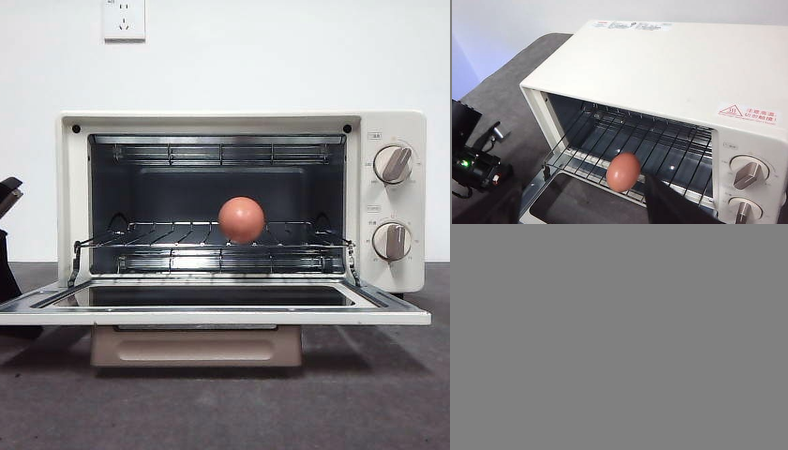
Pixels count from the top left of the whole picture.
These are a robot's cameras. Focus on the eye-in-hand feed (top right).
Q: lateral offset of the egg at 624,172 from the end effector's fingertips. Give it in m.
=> Roughly 0.060m to the right.
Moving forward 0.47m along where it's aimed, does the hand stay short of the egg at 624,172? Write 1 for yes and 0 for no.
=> 0
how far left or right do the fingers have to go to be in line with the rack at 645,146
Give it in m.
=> Probably 0.111m to the right.
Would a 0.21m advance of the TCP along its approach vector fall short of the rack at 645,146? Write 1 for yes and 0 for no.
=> 1
